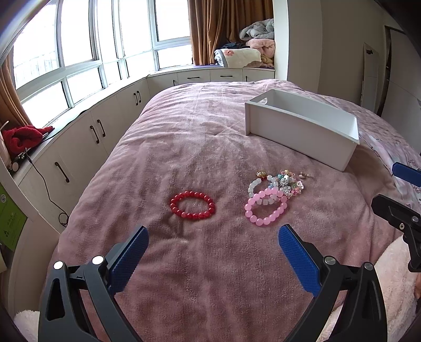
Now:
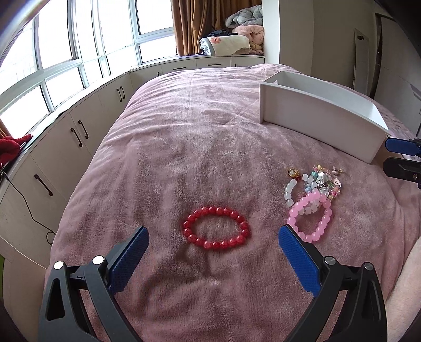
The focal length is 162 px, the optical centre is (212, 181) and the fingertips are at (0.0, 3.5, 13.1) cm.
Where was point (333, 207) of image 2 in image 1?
[290, 203]
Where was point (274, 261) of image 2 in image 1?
[227, 231]
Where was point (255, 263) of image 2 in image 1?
[214, 231]
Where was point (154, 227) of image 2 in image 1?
[151, 201]
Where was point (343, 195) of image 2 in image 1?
[304, 194]
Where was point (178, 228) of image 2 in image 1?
[167, 202]
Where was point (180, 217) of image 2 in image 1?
[169, 196]
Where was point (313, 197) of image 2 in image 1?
[270, 192]
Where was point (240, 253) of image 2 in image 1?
[204, 222]
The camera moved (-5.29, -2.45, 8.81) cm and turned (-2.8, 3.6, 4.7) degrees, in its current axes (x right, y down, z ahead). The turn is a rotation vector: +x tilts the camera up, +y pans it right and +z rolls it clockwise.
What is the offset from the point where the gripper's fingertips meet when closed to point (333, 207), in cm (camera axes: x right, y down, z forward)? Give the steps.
Same point in image 1: (290, 203)
Lens distortion: too large to triangulate
Depth ≈ 18.8 cm
Right of the camera ≈ 17.9 cm
Down from the camera ≈ 3.9 cm
Offset = (right, down, depth) − fingertips = (17.9, 3.9, 18.8) − (0.0, 3.5, 13.1) = (17.9, 0.4, 5.7) cm
Between the fingers? no
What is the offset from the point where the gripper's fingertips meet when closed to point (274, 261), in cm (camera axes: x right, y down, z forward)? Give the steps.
Same point in image 1: (227, 231)
Lens distortion: too large to triangulate
Depth ≈ 15.3 cm
Right of the camera ≈ 6.8 cm
Down from the camera ≈ 8.7 cm
Offset = (right, down, depth) − fingertips = (6.8, 8.7, 15.3) − (0.0, 3.5, 13.1) = (6.8, 5.2, 2.2) cm
Between the fingers? no
